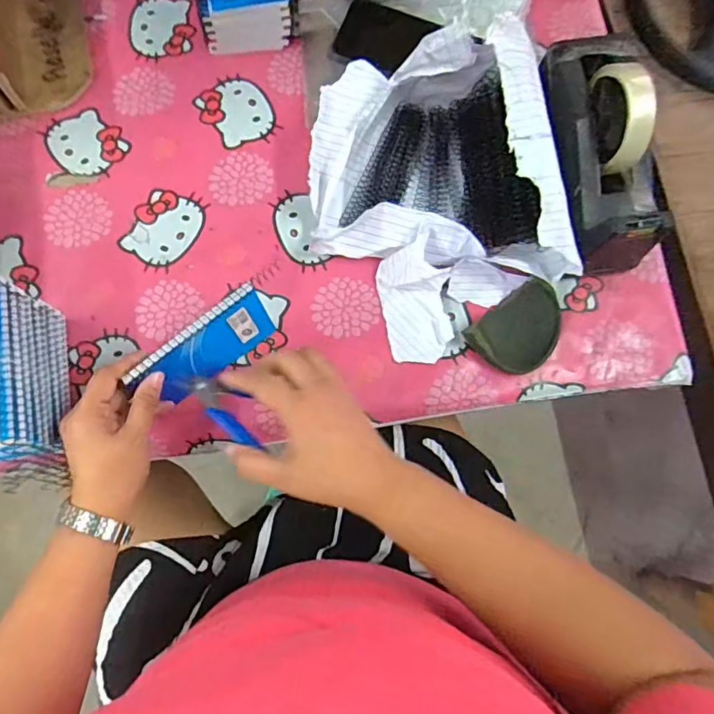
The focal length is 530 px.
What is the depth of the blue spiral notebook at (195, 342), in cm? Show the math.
Edges: (130, 394), (259, 295)
True size ≈ 14.3 cm
Apparent size = √((259 − 130)² + (394 − 295)²) = 163 px
Distance = focal length × true size / apparent size = 530 × 14.3 / 163 = 46.5 cm
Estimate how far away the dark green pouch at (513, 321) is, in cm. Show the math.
Edges: (479, 355), (554, 289)
True size ≈ 9.6 cm
Apparent size = √((554 − 479)² + (355 − 289)²) = 100 px
Distance = focal length × true size / apparent size = 530 × 9.6 / 100 = 50.9 cm
